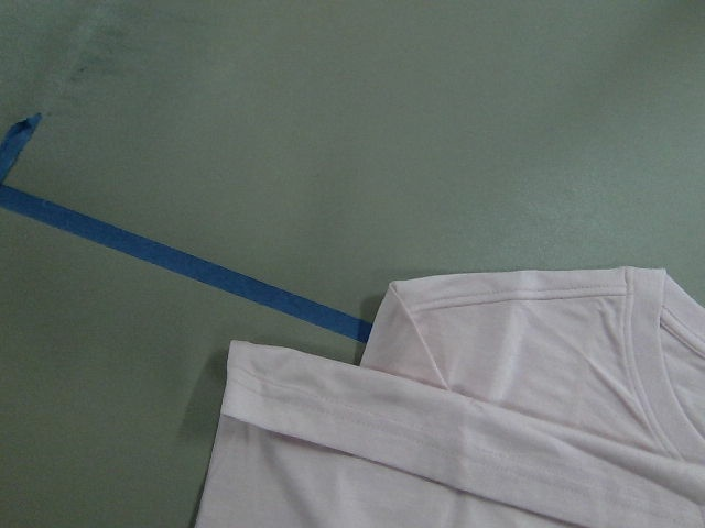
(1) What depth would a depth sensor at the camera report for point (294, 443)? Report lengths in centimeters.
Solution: 22.6 cm.
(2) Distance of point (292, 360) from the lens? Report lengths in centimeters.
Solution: 23.1 cm.
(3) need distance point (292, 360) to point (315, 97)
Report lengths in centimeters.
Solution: 13.6 cm.
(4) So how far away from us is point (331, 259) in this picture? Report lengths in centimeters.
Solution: 24.9 cm.
